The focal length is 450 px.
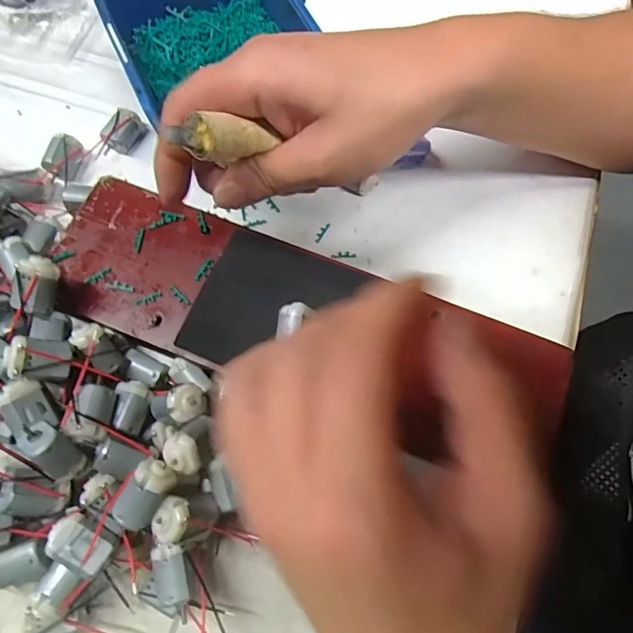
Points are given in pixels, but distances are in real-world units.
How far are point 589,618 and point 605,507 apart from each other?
0.077m

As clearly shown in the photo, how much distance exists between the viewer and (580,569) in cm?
32.3

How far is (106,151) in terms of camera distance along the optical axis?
30.9 centimetres

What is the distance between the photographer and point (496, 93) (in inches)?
8.33

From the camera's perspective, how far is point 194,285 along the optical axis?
0.255m

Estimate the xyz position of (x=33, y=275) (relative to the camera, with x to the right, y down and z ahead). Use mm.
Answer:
(-139, -20, 223)

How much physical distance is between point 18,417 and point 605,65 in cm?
33.2

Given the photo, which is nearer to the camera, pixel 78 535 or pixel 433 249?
pixel 78 535

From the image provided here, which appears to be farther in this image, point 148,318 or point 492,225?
point 492,225

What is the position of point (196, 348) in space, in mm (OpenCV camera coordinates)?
(-64, 17, 242)

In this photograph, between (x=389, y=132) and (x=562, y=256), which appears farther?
(x=562, y=256)

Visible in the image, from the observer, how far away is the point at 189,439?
0.208m

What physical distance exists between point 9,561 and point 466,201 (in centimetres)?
31.5

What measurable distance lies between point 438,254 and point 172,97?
175 millimetres

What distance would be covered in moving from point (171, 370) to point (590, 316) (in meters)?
1.332

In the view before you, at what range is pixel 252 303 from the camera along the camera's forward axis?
0.246 metres

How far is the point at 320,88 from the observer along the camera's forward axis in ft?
0.605

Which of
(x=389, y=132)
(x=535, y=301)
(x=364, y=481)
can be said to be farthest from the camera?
(x=535, y=301)

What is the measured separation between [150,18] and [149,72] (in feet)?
0.138

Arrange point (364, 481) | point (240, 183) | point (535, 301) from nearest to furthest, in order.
point (364, 481), point (240, 183), point (535, 301)

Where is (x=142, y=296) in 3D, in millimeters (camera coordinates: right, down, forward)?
(-96, -11, 252)

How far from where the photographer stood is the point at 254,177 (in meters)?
0.216

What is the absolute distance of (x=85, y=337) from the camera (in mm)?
231
